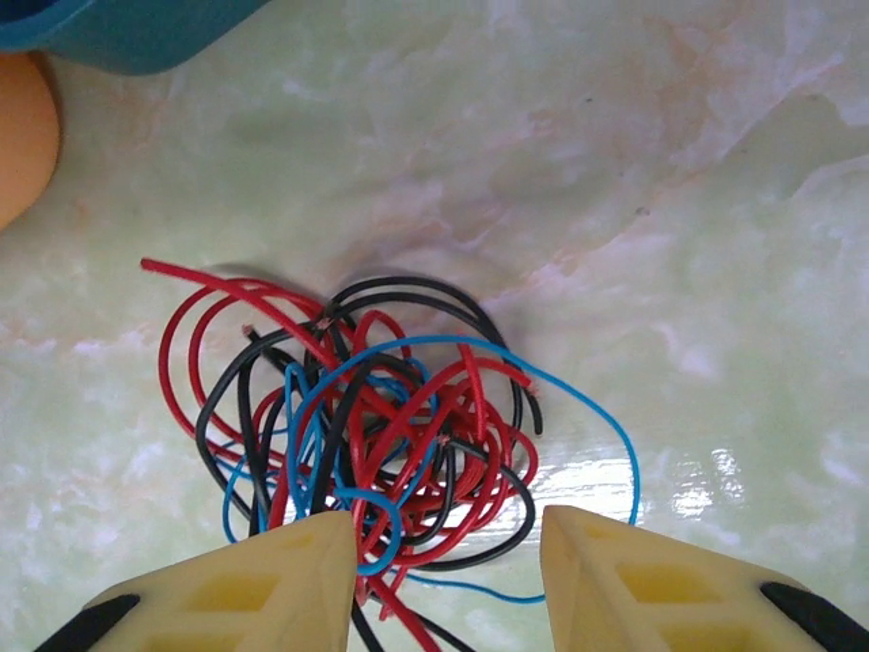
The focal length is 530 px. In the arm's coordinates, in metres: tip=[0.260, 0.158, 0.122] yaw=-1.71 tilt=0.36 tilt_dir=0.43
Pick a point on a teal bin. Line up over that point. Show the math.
Teal bin: pixel (128, 37)
Where the gripper would land: (503, 385)
Error right in the picture ≈ -0.107 m
Error up in the picture ≈ 0.117 m
Picture right, in the arm's axes = (cos(yaw), sin(yaw)) = (cos(-1.71), sin(-1.71)) = (-0.139, -0.990)
Picture up, in the arm's axes = (-sin(yaw), cos(yaw)) = (0.990, -0.139)
Move = error right × picture right + error up × picture up = -0.107 × (-0.139, -0.990) + 0.117 × (0.990, -0.139) = (0.131, 0.090) m
Target = tip + move = (0.260, 0.158) + (0.131, 0.090) = (0.391, 0.248) m
Distance to move = √(0.131² + 0.090²) = 0.159 m
Already lined up (within 0.02 m)? 0.159 ≥ 0.02, so no
